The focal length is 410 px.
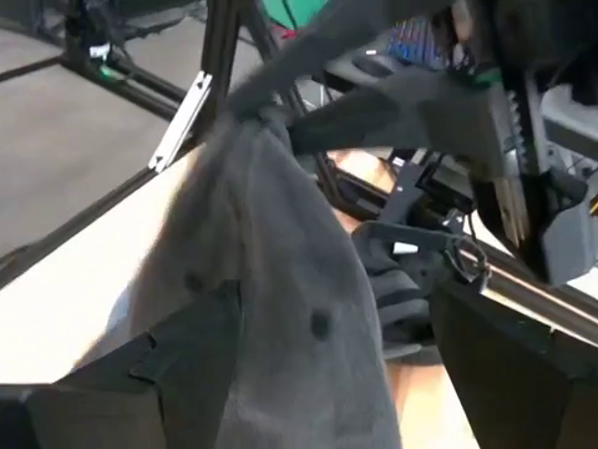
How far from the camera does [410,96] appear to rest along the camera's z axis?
12.7cm

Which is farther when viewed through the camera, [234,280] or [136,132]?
[136,132]

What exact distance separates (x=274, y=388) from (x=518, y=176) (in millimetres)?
108

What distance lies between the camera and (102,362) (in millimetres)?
63

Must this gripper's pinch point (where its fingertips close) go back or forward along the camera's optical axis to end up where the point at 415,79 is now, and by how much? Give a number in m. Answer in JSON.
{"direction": "forward", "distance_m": 0.027}

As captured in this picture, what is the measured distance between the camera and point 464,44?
0.134m

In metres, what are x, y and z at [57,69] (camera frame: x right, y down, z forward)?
(-1.353, -0.870, 2.259)

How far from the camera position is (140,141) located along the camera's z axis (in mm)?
2005

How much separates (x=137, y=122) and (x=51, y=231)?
6.001 feet

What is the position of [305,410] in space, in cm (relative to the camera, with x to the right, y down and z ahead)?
(0.2, 5.0, 10.7)

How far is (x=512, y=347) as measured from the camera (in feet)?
0.230

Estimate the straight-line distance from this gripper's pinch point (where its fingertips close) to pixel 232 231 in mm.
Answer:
36

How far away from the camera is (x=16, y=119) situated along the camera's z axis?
1.875 metres

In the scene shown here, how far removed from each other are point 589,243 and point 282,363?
0.378 feet

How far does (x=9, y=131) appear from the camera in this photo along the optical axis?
1.809 m

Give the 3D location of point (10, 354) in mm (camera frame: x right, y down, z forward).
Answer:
(-253, 114, 352)

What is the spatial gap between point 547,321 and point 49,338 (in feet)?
2.053

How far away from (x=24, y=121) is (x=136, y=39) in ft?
3.899

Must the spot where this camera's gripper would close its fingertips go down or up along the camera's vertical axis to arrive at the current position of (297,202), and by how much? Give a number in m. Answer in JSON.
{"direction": "up", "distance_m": 0.025}

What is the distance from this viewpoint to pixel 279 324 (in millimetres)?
105

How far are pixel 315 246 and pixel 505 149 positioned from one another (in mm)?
67

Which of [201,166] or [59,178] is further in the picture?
[59,178]

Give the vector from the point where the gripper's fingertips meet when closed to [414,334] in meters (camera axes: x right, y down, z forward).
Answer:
(0.121, 0.108, 0.352)

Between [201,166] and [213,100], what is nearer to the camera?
[201,166]

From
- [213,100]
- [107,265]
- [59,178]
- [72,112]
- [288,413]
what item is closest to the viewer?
[288,413]

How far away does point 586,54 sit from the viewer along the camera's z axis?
0.111 meters

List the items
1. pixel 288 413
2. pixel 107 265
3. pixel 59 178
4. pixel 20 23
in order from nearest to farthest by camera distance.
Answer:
pixel 288 413, pixel 107 265, pixel 59 178, pixel 20 23
